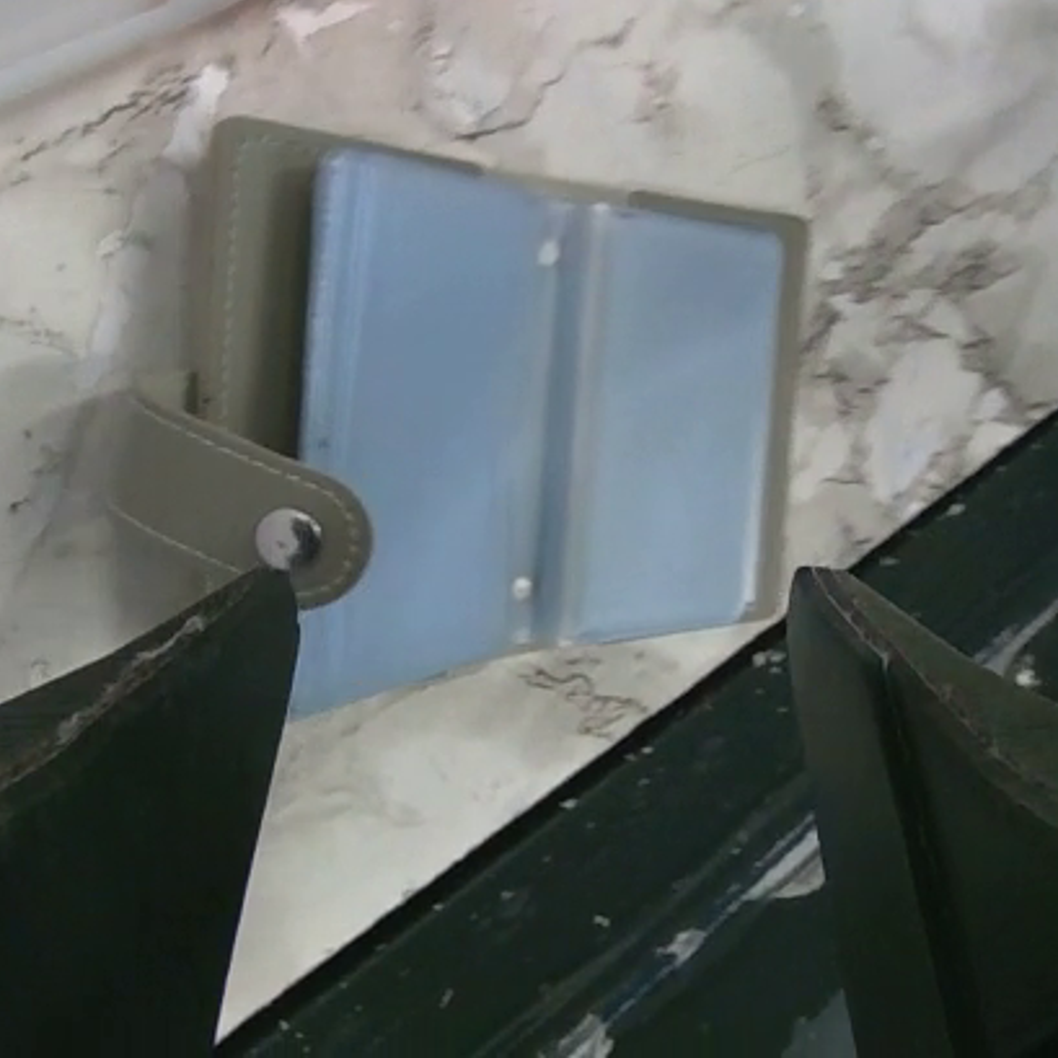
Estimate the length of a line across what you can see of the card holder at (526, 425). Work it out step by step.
True size ≈ 9.9 cm
Edge pixels: (449, 673), (489, 173)
Apparent size = √((489 − 449)² + (673 − 173)²) = 502 px
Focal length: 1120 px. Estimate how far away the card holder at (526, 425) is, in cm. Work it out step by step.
Distance = focal length × true size / apparent size = 1120 × 9.9 / 502 = 22.1 cm
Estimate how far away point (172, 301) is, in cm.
19.4
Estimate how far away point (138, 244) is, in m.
0.190
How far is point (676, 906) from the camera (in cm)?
29.8
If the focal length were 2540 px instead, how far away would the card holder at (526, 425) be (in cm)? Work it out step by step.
Distance = focal length × true size / apparent size = 2540 × 9.9 / 502 = 50.1 cm
